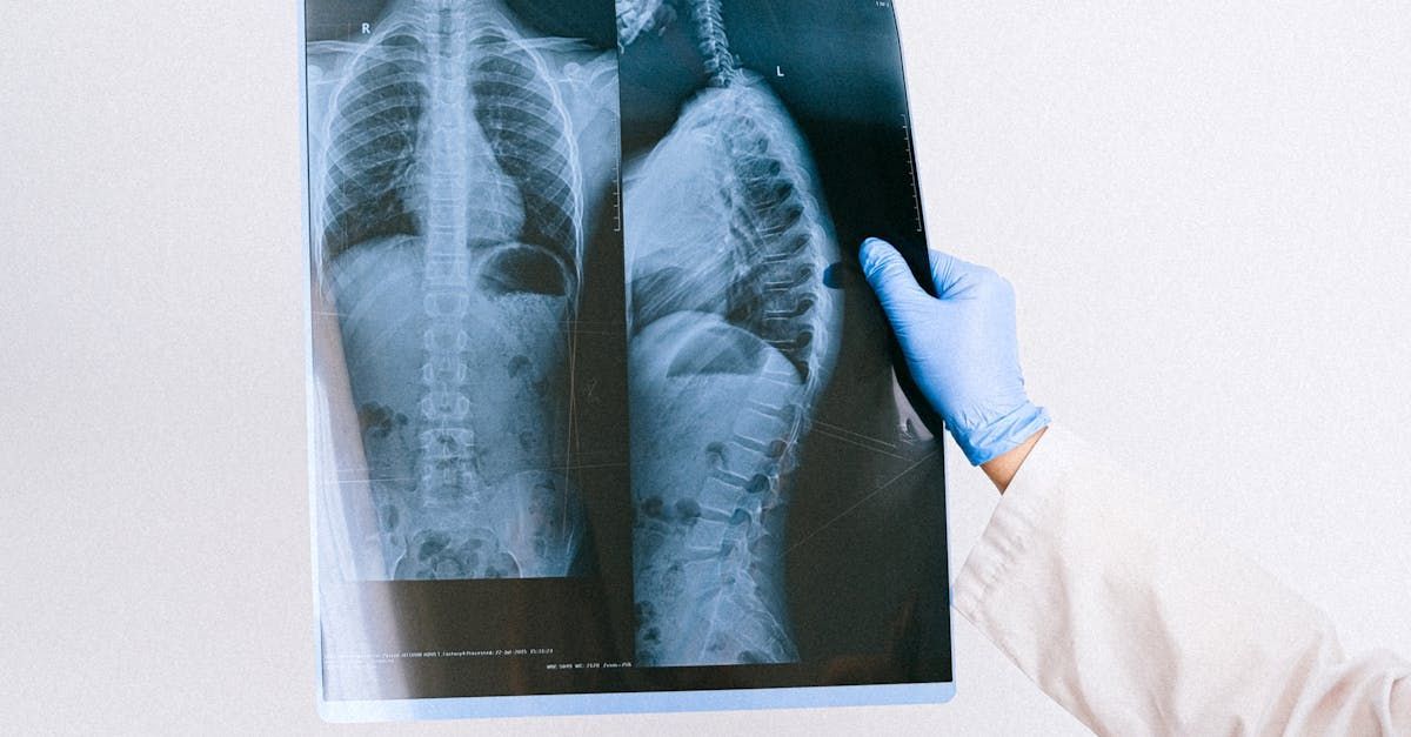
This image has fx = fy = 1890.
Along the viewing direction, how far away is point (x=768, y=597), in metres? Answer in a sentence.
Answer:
The range from the camera to point (x=768, y=597) is 1.07 metres.
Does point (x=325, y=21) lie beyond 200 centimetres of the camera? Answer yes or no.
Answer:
no
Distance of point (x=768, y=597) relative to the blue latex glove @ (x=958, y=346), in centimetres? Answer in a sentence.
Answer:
The direct distance between the blue latex glove @ (x=958, y=346) and point (x=768, y=597) works out to 18 centimetres.
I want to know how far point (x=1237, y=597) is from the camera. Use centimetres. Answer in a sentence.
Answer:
Point (x=1237, y=597) appears at a camera distance of 105 centimetres.
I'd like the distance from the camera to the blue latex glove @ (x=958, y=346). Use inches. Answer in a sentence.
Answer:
Seen from the camera, the blue latex glove @ (x=958, y=346) lies at a depth of 43 inches.
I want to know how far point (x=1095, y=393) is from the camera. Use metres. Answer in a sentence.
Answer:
The distance from the camera to point (x=1095, y=393) is 1.29 metres.
